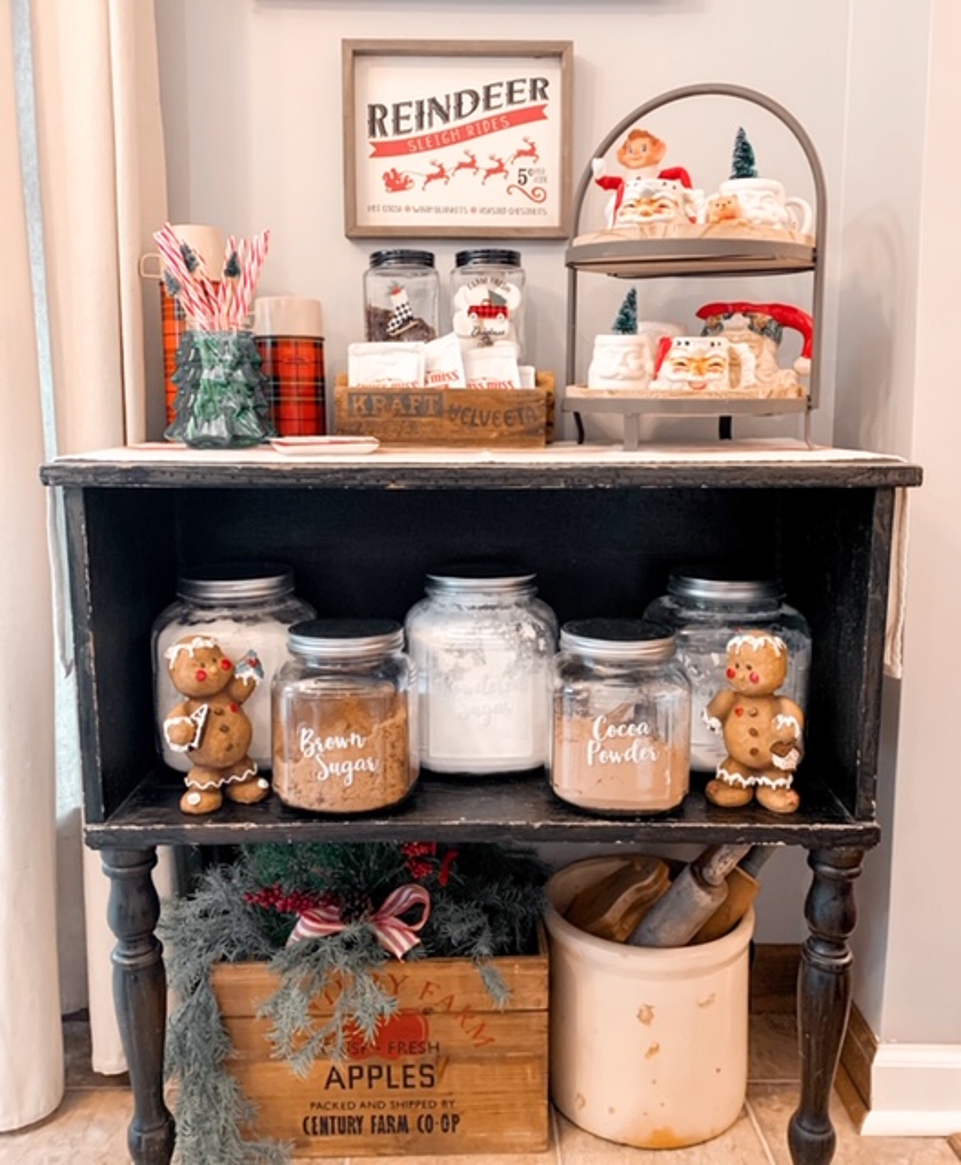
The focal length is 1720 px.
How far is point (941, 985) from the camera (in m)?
2.02
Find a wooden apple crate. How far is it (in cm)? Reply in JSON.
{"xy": [406, 1065], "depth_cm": 196.9}
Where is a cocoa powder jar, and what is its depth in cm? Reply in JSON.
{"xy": [619, 718], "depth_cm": 177.6}
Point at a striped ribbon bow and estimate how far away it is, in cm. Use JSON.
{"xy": [379, 921], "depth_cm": 195.9}
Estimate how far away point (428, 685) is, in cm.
186.2
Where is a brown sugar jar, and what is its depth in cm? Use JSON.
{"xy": [344, 718], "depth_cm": 176.4}
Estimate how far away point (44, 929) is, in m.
2.00
